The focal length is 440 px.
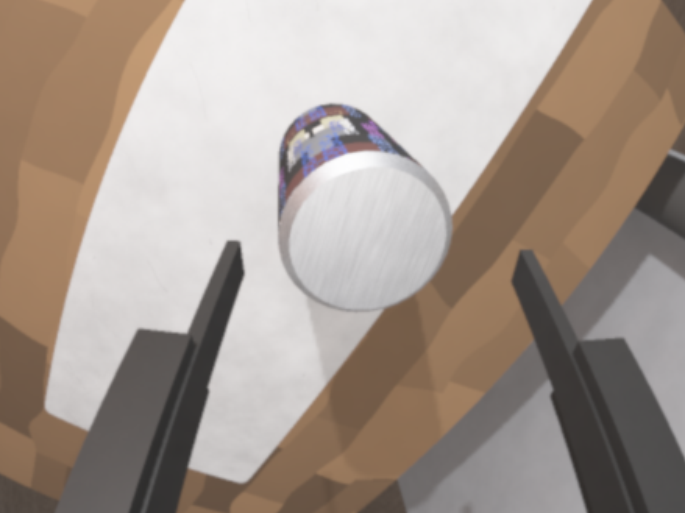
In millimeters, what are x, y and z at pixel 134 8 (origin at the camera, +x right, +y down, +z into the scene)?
(-122, -140, 204)

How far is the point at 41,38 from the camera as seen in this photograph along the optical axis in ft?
0.655

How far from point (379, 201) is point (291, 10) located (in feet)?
0.474

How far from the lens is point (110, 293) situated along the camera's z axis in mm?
288

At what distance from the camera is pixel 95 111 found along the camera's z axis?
0.750 ft

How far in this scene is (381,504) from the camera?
2113 millimetres

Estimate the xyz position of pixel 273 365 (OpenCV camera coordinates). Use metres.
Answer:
(-0.054, 0.087, 0.337)

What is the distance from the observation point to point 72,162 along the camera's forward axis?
241 mm

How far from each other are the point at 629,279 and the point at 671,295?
0.081 m

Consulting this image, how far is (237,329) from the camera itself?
1.038 feet

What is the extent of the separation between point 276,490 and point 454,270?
309mm

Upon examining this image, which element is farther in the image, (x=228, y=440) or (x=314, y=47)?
(x=228, y=440)

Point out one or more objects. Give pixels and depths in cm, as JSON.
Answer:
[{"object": "can", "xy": [356, 212], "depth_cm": 15.1}]

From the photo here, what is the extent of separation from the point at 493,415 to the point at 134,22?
2.420 feet

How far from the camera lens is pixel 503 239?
0.311 metres

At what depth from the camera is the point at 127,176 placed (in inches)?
9.88
